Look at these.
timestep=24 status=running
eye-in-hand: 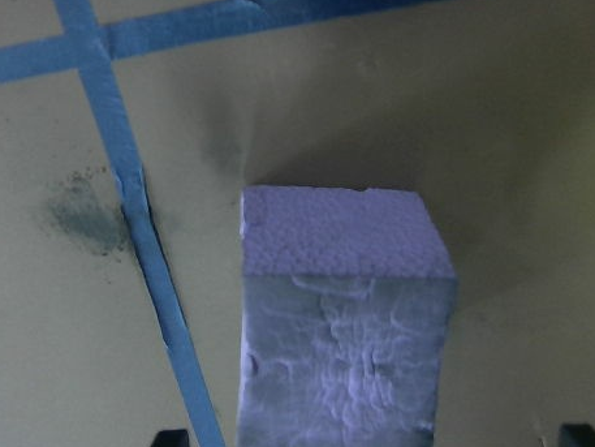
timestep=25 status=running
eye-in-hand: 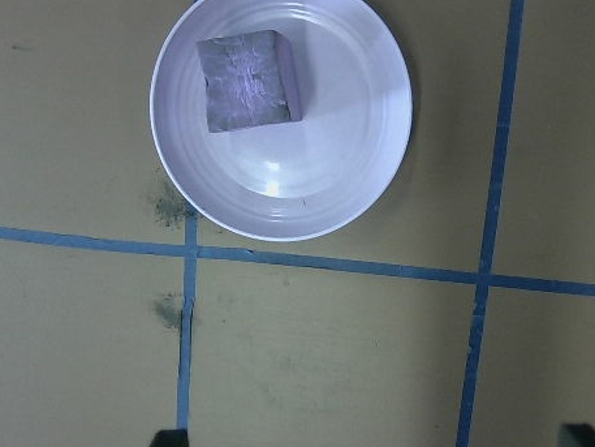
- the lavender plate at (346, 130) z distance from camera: 47 centimetres
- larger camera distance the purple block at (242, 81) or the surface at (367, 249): The surface at (367, 249)
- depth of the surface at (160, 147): 47 centimetres
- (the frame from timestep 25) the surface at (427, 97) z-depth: 46 centimetres
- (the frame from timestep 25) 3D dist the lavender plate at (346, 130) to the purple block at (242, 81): 10 centimetres
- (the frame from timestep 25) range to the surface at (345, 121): 47 centimetres
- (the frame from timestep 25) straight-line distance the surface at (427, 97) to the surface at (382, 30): 6 centimetres
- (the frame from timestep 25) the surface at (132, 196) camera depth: 51 centimetres
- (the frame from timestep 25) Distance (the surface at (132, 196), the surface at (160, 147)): 6 centimetres
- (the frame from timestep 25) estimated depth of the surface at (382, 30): 44 centimetres
